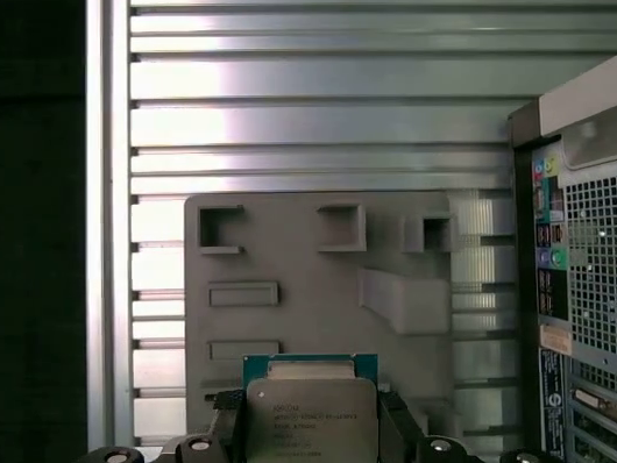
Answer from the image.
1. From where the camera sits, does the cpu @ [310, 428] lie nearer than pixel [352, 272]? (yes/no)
yes
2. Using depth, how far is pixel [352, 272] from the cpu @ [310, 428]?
9.3 inches
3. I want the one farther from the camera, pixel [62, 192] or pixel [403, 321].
pixel [62, 192]
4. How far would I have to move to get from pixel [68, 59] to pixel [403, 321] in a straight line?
49.6 inches
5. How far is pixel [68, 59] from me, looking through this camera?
46.2 inches
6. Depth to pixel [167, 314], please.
14.8 inches
